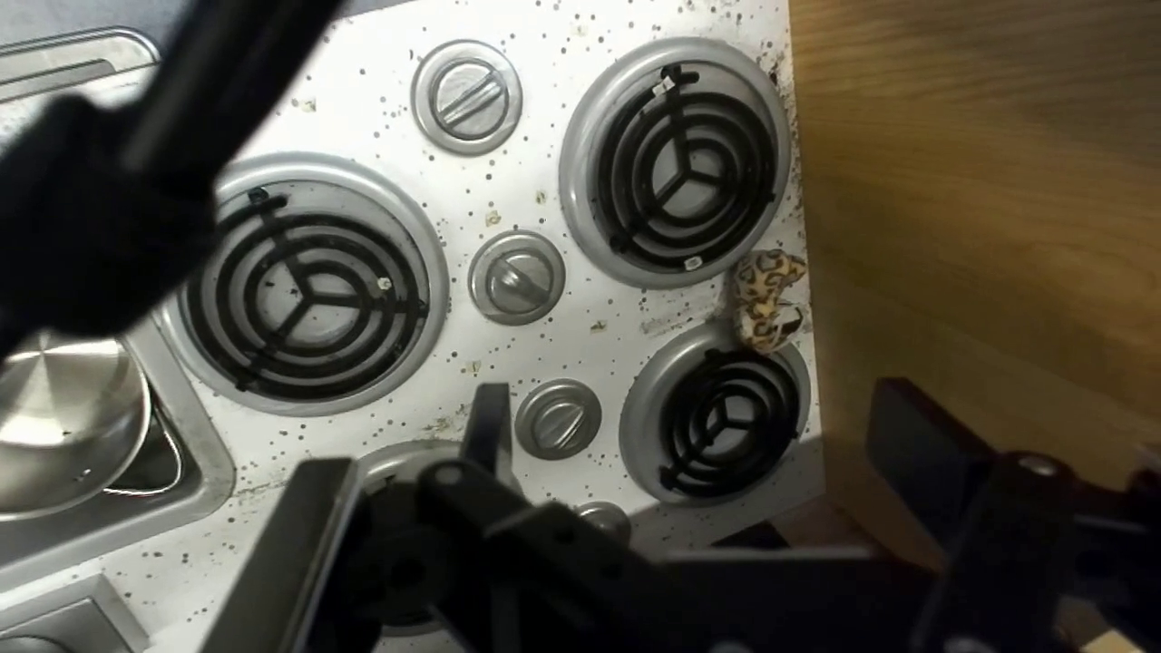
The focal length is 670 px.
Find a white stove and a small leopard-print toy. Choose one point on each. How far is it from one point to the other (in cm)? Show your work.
White stove: at (336, 341), depth: about 32.8 cm
Small leopard-print toy: at (767, 270), depth: about 36.6 cm
Gap across the image: about 22.6 cm
Depth gap = 36.6 - 32.8 = 3.8 cm
Distance = sqrt(gap across the image^2 + depth gap^2) = sqrt(22.6^2 + 3.8^2) = 22.9 cm
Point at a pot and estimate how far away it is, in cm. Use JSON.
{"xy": [74, 388], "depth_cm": 30.8}
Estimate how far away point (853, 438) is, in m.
0.439
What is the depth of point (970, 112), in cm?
27.2
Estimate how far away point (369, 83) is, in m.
0.299
